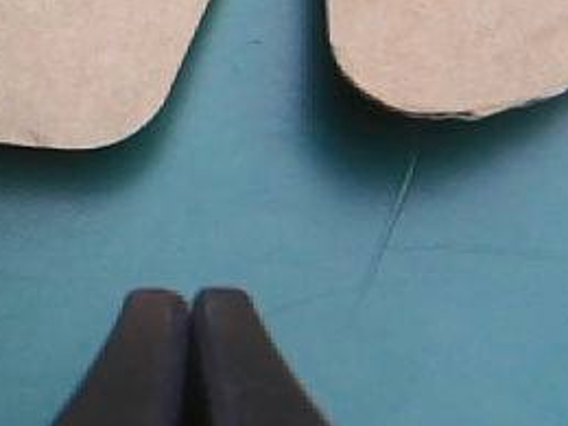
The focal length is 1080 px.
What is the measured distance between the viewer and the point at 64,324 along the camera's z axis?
0.201 metres

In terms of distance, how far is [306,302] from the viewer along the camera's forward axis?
8.48 inches

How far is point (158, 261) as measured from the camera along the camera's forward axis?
209 mm

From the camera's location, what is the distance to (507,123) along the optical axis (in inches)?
8.93

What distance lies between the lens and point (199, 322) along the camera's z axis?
0.360ft

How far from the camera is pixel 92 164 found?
211mm

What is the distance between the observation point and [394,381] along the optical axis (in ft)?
0.704

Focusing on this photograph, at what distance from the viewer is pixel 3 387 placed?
0.198 meters
